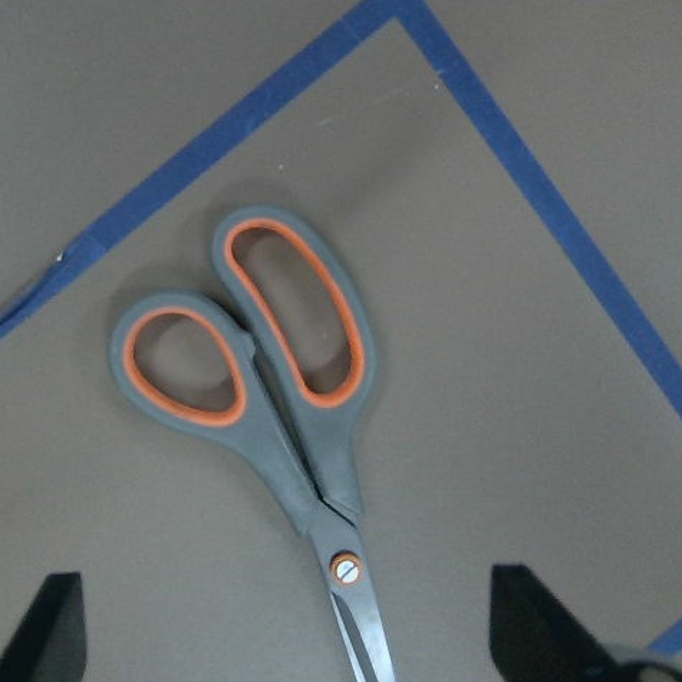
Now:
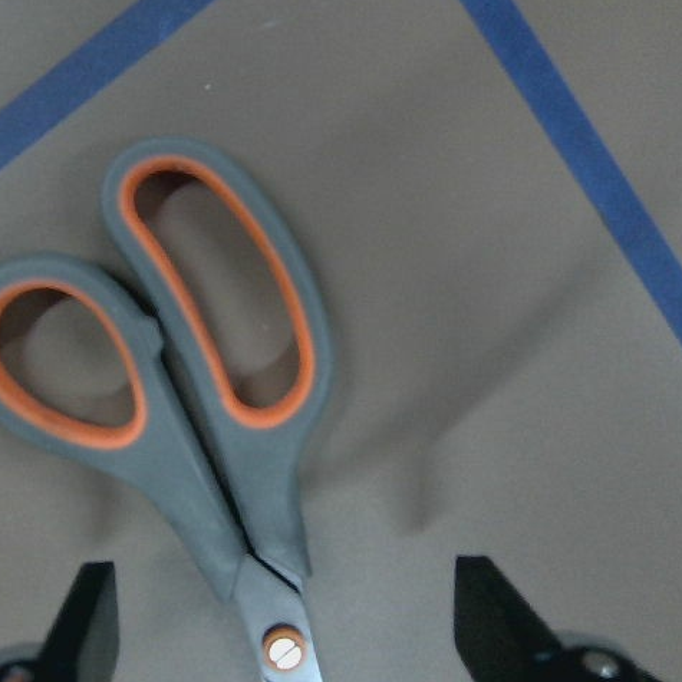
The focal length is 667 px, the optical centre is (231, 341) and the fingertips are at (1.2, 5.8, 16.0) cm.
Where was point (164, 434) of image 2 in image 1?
[258, 414]
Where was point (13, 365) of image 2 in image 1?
[145, 369]
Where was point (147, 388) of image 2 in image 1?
[246, 382]
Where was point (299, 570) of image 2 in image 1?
[355, 510]
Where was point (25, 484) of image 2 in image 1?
[155, 454]
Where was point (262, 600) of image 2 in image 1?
[329, 533]
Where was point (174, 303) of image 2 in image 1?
[264, 322]
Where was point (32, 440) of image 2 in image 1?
[164, 421]
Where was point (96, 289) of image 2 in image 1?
[210, 314]
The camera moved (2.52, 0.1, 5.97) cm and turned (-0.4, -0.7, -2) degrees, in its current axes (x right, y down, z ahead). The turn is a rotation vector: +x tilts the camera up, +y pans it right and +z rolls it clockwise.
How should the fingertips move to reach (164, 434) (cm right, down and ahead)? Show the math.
Match in image 1: (258, 414)
Lens distortion: small
Corrected for the turn = (258, 414) rotated by (0.4, 0.7, 2) degrees = (264, 410)
Parallax in x = 264 - 164 = 100 px
Pixels from centre = 264 - 231 = 33 px
Depth = (focal length * move right - pixels from centre * move ahead) / parallax = (667 * 2.52 - 33 * 5.97) / 100 = (1680.84 - 197.01) / 100 = 1483.83 / 100 = 14.8 cm
Right of the camera = (x - centre x) * depth / focal length = (164 - 231) * 14.8 / 667 = -1.5 cm
Down from the camera = (y - centre y) * depth / focal length = (434 - 341) * 14.8 / 667 = 2.1 cm
Offset = (right, down, depth) - fingertips = (-1.5, 2.1, 14.8) - (1.2, 5.8, 16.0) = (-2.7, -3.7, -1.2) cm
Between the fingers? no
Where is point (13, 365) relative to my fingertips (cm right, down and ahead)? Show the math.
Match in image 1: (145, 369)
Lens distortion: small
Corrected for the turn = (145, 369) rotated by (0.4, 0.7, 2) degrees = (152, 361)
Parallax in x = 152 - 13 = 139 px
Pixels from centre = 152 - 231 = -79 px
Depth = (focal length * move right - pixels from centre * move ahead) / parallax = (667 * 2.52 - (-79) * 5.97) / 139 = (1680.84 - (-471.63)) / 139 = 2152.47 / 139 = 15.5 cm
Right of the camera = (x - centre x) * depth / focal length = (13 - 231) * 15.5 / 667 = -5.1 cm
Down from the camera = (y - centre y) * depth / focal length = (365 - 341) * 15.5 / 667 = 0.6 cm
Offset = (right, down, depth) - fingertips = (-5.1, 0.6, 15.5) - (1.2, 5.8, 16.0) = (-6.3, -5.2, -0.5) cm
Between the fingers? no
